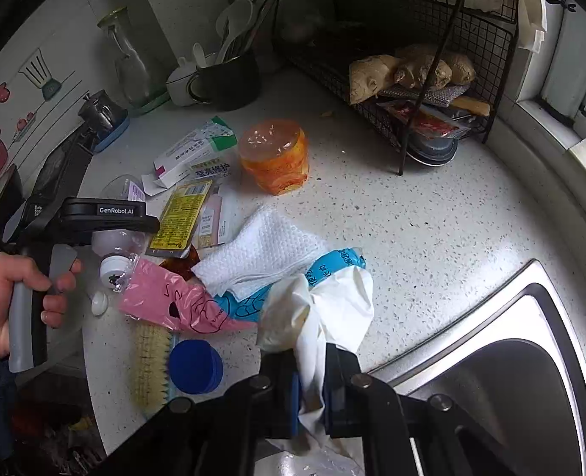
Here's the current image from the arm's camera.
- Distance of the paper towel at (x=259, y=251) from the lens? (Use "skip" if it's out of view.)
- 23.4 centimetres
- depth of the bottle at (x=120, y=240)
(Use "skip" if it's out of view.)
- 23.1 centimetres
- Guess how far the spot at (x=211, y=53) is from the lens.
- 32.0 centimetres
